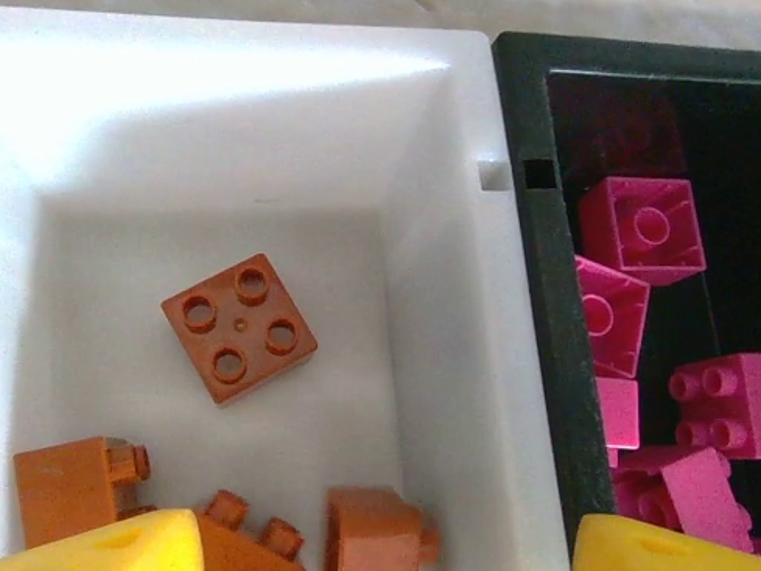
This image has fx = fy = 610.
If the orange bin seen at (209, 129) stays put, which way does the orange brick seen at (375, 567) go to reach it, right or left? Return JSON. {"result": "left"}
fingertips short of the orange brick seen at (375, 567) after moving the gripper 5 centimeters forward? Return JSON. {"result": false}
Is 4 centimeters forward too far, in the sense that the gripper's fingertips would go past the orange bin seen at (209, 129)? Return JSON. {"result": false}
